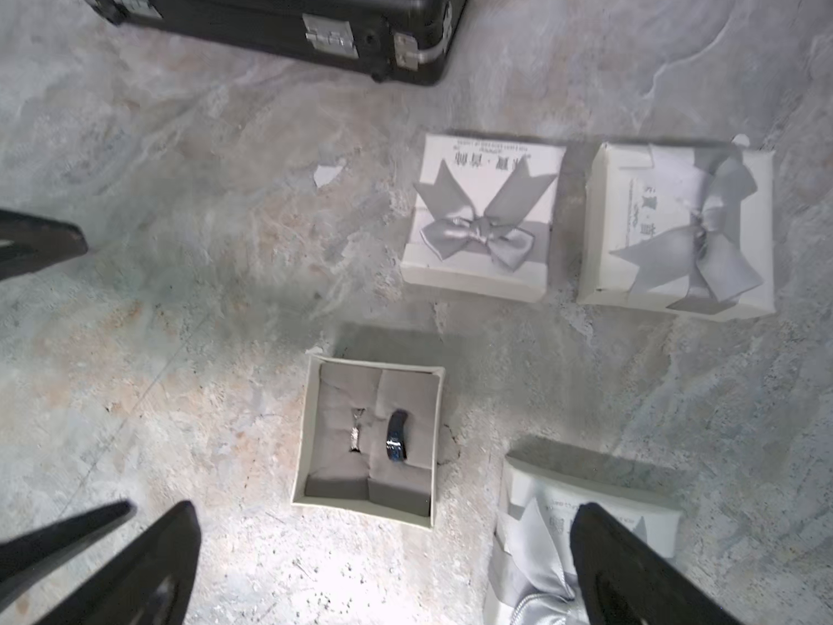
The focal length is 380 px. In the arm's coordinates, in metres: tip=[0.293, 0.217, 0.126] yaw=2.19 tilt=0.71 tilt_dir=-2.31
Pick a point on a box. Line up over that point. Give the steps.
Box: pixel (365, 484)
Going straight down, the gripper lands at: (420, 461)
Gap right in the picture ≈ -0.032 m
Gap up in the picture ≈ -0.013 m
Picture right, in the arm's axes = (cos(yaw), sin(yaw)) = (cos(2.19), sin(2.19)) = (-0.580, 0.814)
Picture up, in the arm's axes = (-sin(yaw), cos(yaw)) = (-0.814, -0.580)
Move = gap right · picture right + gap up · picture up = -0.032 · (-0.580, 0.814) + (-0.013) · (-0.814, -0.580) = (0.029, -0.019) m
Target = tip + move = (0.293, 0.217) + (0.029, -0.019) = (0.322, 0.198) m
Length of the move = √(0.029² + (-0.019)²) = 0.035 m
Lined up before the move (within 0.02 m)? 0.035 ≥ 0.02, so no
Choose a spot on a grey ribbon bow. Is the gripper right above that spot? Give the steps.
Grey ribbon bow: pixel (495, 228)
Going straight down, the gripper lands at: (420, 461)
Gap right in the picture ≈ 0.043 m
Gap up in the picture ≈ 0.110 m
Picture right, in the arm's axes = (cos(yaw), sin(yaw)) = (cos(2.19), sin(2.19)) = (-0.580, 0.814)
Picture up, in the arm's axes = (-sin(yaw), cos(yaw)) = (-0.814, -0.580)
Move = gap right · picture right + gap up · picture up = 0.043 · (-0.580, 0.814) + 0.110 · (-0.814, -0.580) = (-0.114, -0.029) m
Target = tip + move = (0.293, 0.217) + (-0.114, -0.029) = (0.179, 0.188) m
Length of the move = √((-0.114)² + (-0.029)²) = 0.118 m
Lined up (within 0.02 m)? 0.118 ≥ 0.02, so no
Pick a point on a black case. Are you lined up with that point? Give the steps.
Black case: pixel (380, 29)
Going straight down, the gripper lands at: (420, 461)
Gap right in the picture ≈ -0.016 m
Gap up in the picture ≈ 0.226 m
Picture right, in the arm's axes = (cos(yaw), sin(yaw)) = (cos(2.19), sin(2.19)) = (-0.580, 0.814)
Picture up, in the arm's axes = (-sin(yaw), cos(yaw)) = (-0.814, -0.580)
Move = gap right · picture right + gap up · picture up = -0.016 · (-0.580, 0.814) + 0.226 · (-0.814, -0.580) = (-0.175, -0.144) m
Target = tip + move = (0.293, 0.217) + (-0.175, -0.144) = (0.118, 0.073) m
Length of the move = √((-0.175)² + (-0.144)²) = 0.227 m
Lined up (within 0.02 m)? 0.227 ≥ 0.02, so no
